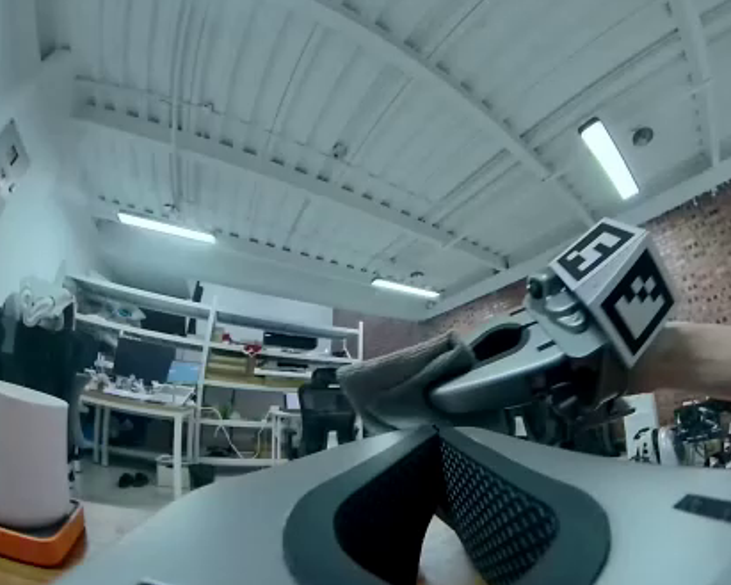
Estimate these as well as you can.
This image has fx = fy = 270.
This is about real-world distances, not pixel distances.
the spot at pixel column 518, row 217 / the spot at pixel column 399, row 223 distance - 1.5m
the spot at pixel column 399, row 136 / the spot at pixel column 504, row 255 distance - 2.6m
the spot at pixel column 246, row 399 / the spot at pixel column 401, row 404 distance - 3.5m
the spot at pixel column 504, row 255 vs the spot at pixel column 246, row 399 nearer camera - The spot at pixel column 246, row 399
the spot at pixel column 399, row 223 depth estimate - 3.1m
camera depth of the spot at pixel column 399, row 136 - 2.1m
